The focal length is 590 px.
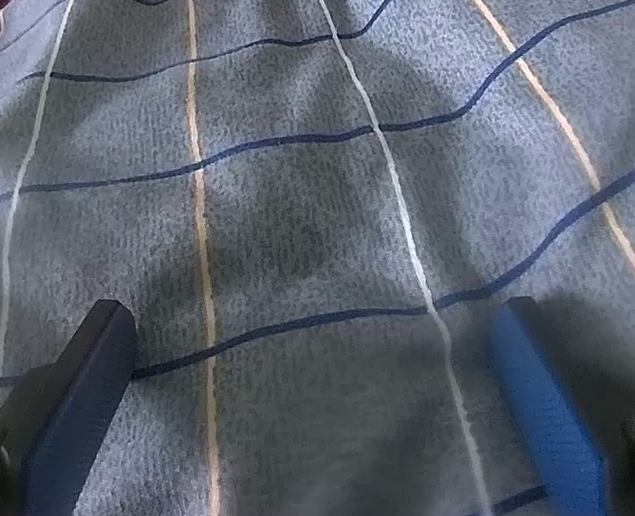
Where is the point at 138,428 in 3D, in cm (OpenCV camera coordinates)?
(-3.5, 3.5, 10.9)

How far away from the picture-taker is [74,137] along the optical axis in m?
0.15

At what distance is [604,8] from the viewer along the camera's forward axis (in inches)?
5.68

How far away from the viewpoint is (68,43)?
178mm

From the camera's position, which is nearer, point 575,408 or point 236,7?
point 575,408

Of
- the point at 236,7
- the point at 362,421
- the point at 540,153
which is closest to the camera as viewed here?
the point at 362,421

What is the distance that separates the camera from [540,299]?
11.2cm

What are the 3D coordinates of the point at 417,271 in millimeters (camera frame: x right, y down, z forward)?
(21, 3, 124)

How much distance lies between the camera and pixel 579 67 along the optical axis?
0.14 m

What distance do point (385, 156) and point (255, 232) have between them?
1.52 inches

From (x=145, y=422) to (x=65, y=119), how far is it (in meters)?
0.10

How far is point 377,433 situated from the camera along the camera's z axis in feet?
0.34

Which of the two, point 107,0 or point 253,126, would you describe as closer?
point 253,126

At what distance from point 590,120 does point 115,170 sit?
0.394ft

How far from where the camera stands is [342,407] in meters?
0.11

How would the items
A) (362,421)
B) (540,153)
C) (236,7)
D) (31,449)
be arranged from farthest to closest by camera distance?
(236,7)
(540,153)
(362,421)
(31,449)

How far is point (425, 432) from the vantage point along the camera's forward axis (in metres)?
0.10

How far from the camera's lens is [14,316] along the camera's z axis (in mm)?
122

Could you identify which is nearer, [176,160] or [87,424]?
[87,424]

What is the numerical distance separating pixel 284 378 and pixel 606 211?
7.5 centimetres

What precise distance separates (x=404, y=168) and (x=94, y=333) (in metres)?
0.08

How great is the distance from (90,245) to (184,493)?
62mm

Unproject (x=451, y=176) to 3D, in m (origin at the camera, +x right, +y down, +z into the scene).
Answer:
(0.032, -0.019, 0.138)
